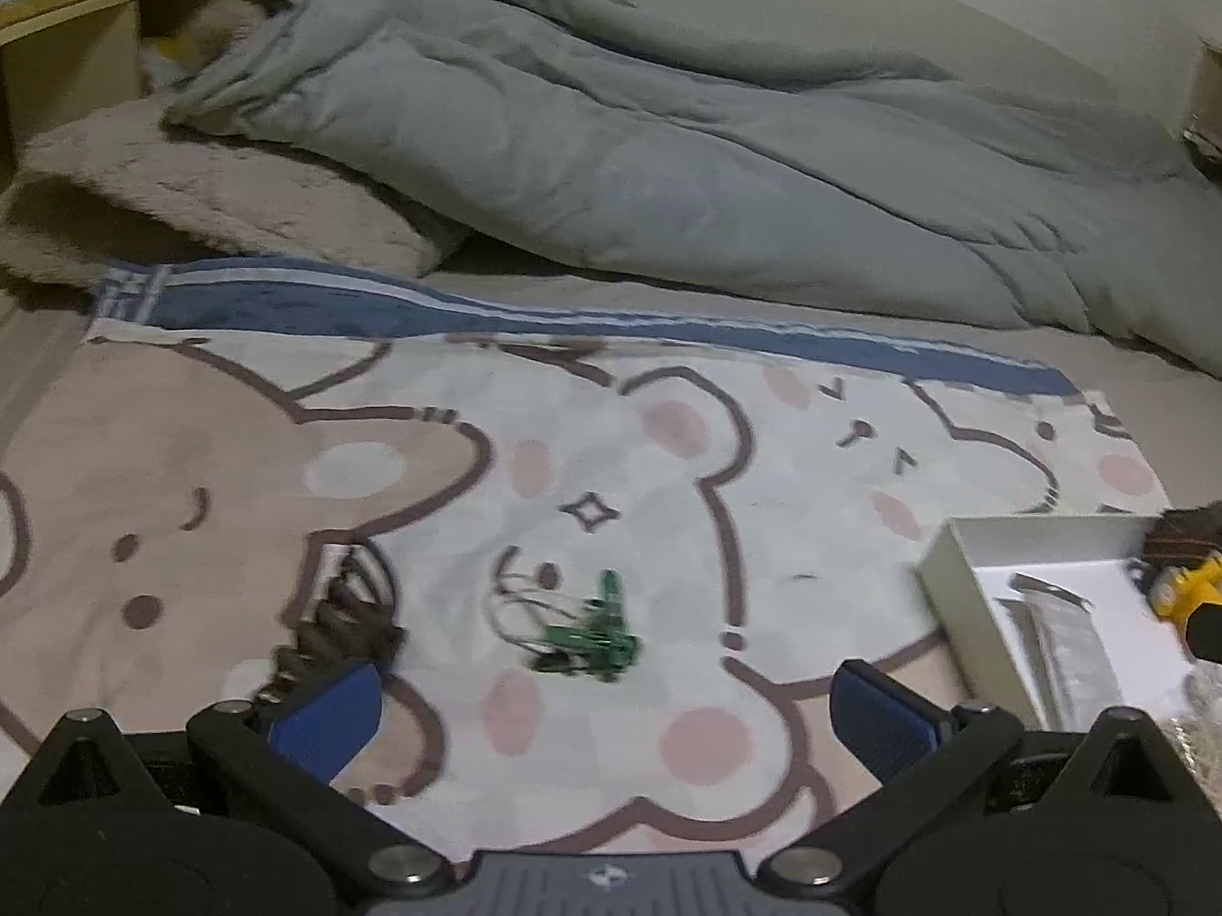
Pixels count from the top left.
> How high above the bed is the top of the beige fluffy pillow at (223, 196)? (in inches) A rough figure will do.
6 inches
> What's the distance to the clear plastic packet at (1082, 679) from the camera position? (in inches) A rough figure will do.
13 inches
